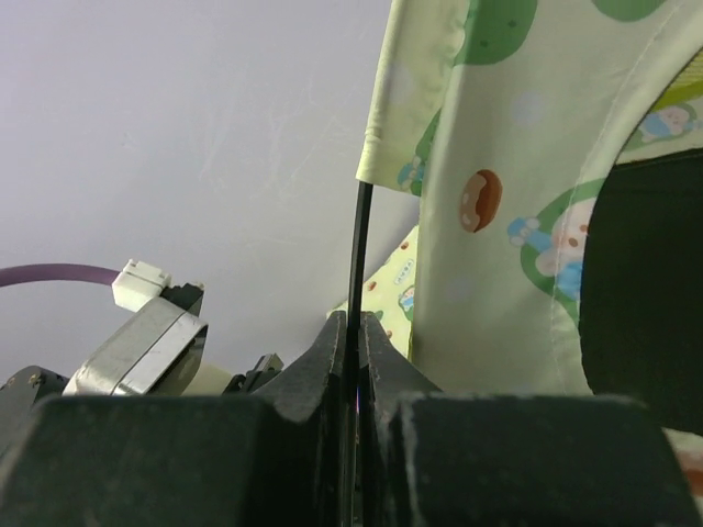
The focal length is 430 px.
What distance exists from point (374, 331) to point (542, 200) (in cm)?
10.8

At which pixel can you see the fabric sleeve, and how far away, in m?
(494,165), 0.173 m

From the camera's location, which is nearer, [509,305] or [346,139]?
[509,305]

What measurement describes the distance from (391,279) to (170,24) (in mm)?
434

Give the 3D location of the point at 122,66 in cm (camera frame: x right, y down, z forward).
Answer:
(-27.4, -23.7, 49.9)

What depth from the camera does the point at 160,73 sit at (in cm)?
51.3

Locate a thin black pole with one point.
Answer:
[359, 242]

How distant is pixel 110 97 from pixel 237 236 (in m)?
0.229

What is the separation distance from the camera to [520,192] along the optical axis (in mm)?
180

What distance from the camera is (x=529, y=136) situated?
0.570 ft

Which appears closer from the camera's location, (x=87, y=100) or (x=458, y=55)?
(x=458, y=55)

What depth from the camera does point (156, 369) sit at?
144 millimetres

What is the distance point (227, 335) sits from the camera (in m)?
0.670

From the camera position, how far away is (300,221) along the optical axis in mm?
639

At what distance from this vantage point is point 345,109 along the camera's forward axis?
1.968ft

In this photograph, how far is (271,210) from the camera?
2.031 ft

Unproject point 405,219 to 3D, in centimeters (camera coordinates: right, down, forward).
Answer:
(8.0, -7.9, 69.5)

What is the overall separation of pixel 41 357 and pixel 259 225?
35.9 cm

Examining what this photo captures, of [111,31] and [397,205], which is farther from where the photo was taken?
[397,205]
